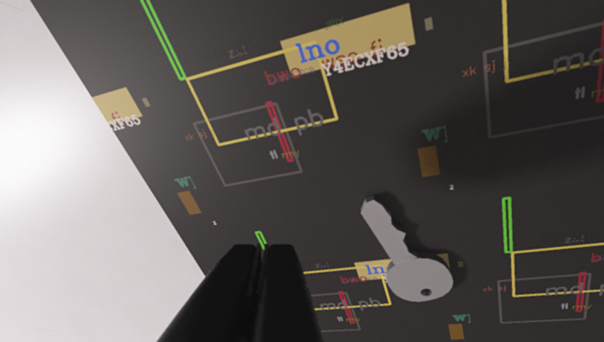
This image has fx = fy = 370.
sideways alignment to the key (inches): 1.8 to the right
tool tip to the key along axis (inches): 0.8
gripper line-up move for the book (inches): 1.1 to the right, 1.4 up
the surface at (441, 318) position wrt fingertips (inches): 2.5 to the right, 1.7 down, 1.1 forward
